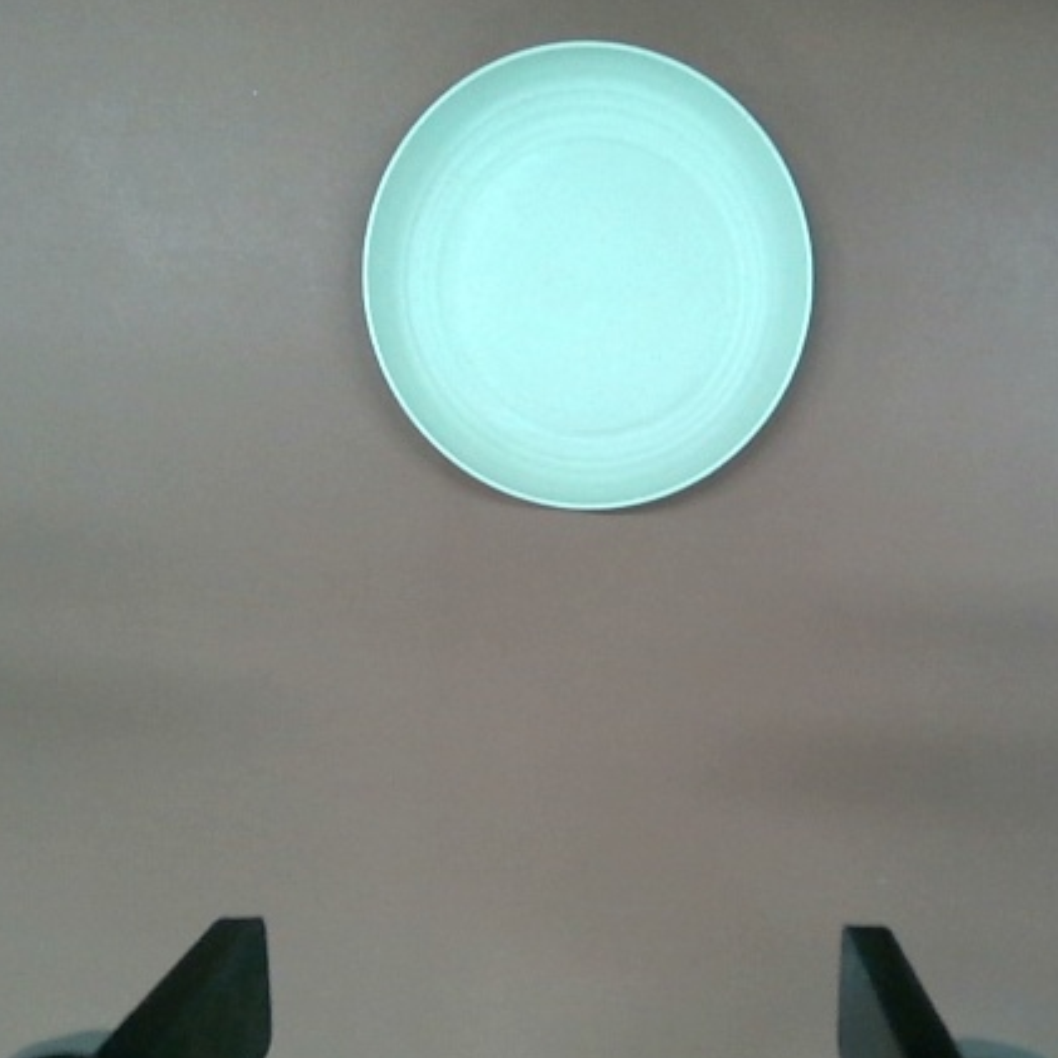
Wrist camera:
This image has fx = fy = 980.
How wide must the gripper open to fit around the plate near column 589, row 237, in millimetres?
226 mm

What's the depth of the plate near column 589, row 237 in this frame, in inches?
19.8 in

